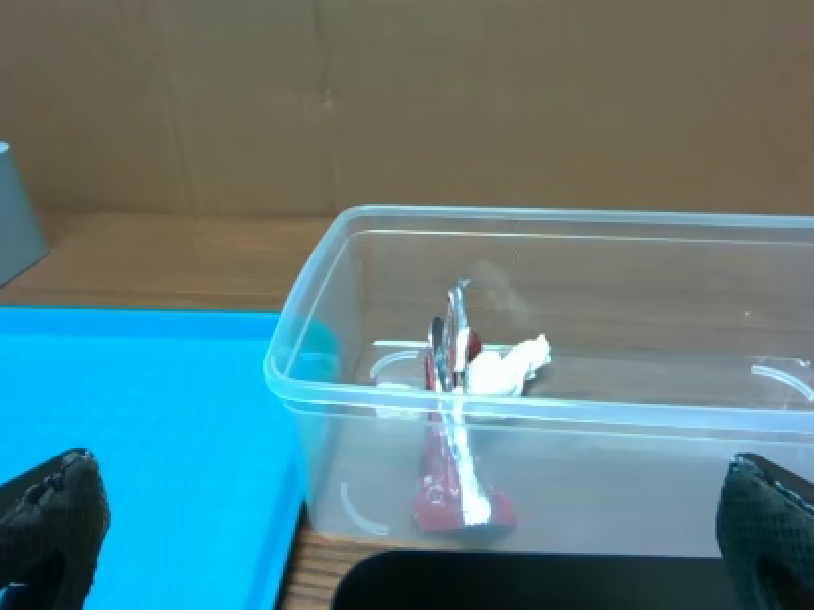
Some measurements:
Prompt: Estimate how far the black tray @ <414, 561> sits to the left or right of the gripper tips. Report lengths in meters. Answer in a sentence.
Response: Laterally, the black tray @ <414, 561> lies away from the gripper tips by 0.002 meters to the right.

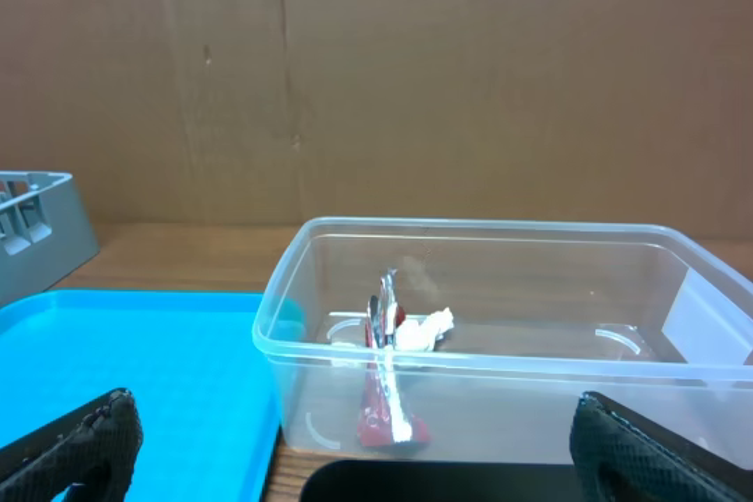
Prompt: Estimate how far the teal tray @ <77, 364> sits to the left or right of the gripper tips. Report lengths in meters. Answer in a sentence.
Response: Laterally, the teal tray @ <77, 364> lies away from the gripper tips by 0.237 meters to the left.

